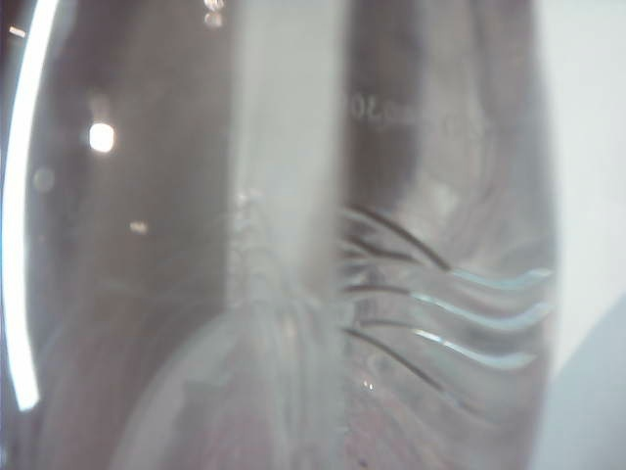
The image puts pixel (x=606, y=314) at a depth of 15.1 cm.
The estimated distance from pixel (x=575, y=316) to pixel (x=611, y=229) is 3.5 cm.
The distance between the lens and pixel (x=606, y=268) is 15.0 cm.
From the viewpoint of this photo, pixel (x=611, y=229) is 14.8 cm away.
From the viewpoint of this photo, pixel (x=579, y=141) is 15.9 cm away.
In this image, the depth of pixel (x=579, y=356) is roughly 16.2 cm.
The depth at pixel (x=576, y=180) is 16.1 cm.
